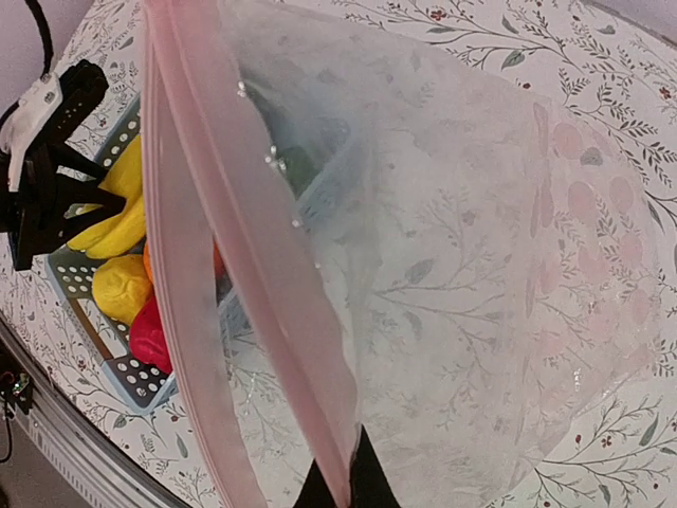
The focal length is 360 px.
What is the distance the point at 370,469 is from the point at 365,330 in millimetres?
224

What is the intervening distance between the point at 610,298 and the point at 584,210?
8.0 cm

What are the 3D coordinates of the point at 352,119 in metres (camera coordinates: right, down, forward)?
(0.011, -0.119, 0.308)

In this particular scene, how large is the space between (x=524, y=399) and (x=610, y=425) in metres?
0.099

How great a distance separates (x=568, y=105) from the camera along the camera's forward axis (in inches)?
10.64

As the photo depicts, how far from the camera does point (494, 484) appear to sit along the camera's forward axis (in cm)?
25.5

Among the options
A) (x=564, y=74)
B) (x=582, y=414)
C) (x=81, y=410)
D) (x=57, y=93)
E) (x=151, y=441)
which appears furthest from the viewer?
(x=81, y=410)

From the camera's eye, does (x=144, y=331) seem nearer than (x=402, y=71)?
Yes

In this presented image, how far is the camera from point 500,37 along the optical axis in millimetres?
290

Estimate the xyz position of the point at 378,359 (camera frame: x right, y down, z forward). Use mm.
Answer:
(31, 88, 288)

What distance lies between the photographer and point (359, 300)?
0.296 meters

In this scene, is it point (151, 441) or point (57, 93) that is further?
point (151, 441)

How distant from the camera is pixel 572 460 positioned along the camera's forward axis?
240 mm

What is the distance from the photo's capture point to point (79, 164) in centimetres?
23.8

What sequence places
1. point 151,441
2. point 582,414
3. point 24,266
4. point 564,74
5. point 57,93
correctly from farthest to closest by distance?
1. point 151,441
2. point 564,74
3. point 582,414
4. point 24,266
5. point 57,93

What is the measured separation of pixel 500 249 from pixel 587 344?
4.48 inches

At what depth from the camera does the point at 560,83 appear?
273 mm

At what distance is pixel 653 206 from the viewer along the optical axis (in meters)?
0.243

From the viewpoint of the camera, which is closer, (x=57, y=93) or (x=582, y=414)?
(x=57, y=93)

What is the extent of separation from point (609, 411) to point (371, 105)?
0.352m

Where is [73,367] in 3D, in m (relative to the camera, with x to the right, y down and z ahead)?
(-0.357, 0.155, 0.375)

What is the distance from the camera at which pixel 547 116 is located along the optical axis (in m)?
0.274

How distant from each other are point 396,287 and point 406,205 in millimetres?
68
